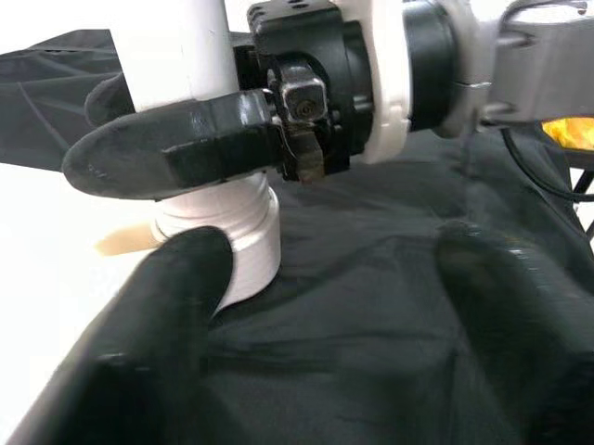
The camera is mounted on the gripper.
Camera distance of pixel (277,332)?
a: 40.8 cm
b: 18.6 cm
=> b
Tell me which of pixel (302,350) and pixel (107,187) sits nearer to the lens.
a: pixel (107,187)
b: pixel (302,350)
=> a
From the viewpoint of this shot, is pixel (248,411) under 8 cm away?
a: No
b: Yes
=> a
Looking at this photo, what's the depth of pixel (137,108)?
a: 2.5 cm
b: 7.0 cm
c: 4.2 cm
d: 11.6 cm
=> d
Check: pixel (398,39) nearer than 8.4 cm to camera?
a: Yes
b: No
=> b
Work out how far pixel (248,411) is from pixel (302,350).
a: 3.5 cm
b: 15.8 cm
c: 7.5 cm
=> a
